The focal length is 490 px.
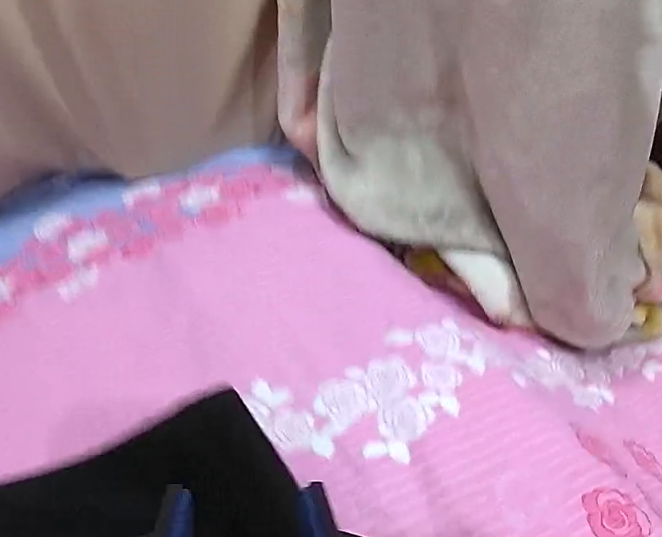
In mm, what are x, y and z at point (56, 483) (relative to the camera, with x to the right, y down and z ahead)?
(-121, 92, 180)

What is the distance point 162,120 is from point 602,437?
0.442 meters

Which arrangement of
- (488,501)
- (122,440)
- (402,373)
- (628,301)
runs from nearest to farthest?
(488,501) → (122,440) → (402,373) → (628,301)

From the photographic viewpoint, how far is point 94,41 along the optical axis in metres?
0.380

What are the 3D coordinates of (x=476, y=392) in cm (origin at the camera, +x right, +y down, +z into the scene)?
(7.2, 5.6, 22.7)

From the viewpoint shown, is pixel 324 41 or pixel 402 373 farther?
pixel 324 41

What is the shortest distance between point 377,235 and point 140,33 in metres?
0.282

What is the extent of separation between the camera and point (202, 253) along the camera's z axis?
347 millimetres

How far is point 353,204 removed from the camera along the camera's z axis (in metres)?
0.360

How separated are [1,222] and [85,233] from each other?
142 millimetres

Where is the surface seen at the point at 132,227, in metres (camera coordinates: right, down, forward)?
(-0.168, -0.040, 0.403)

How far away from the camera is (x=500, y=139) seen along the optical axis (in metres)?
0.290

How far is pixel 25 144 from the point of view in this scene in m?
0.416

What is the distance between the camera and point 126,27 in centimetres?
38.6

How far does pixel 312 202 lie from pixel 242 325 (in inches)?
6.03

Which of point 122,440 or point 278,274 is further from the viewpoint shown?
point 278,274

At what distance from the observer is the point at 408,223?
1.123ft

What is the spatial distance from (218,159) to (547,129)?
1.074 feet

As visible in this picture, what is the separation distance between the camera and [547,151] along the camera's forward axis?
267 millimetres

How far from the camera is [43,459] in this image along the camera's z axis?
19.4 centimetres

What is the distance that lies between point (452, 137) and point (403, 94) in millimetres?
46

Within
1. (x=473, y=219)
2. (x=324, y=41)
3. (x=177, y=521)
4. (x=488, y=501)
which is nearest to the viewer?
(x=177, y=521)

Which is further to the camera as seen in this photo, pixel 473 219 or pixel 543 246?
pixel 473 219
